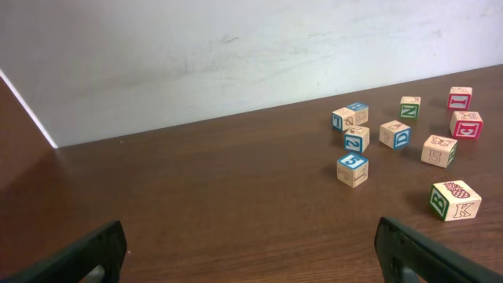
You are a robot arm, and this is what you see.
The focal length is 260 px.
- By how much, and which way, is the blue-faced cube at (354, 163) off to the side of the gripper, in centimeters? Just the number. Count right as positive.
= 13.5
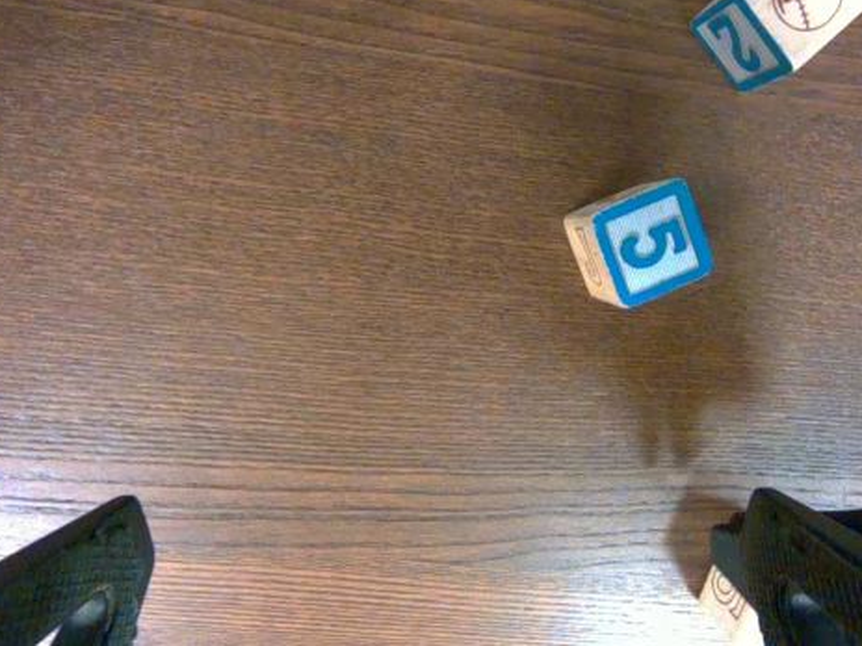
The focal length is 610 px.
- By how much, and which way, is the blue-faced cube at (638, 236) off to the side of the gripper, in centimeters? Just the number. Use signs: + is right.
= 5.5
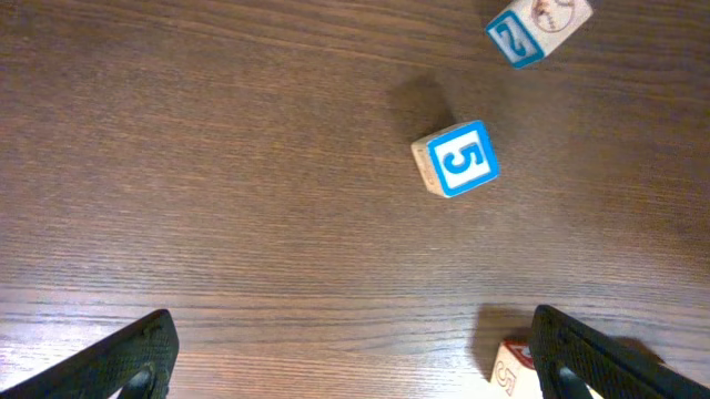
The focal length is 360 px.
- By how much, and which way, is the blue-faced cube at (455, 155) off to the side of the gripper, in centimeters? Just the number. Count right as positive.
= 4.9
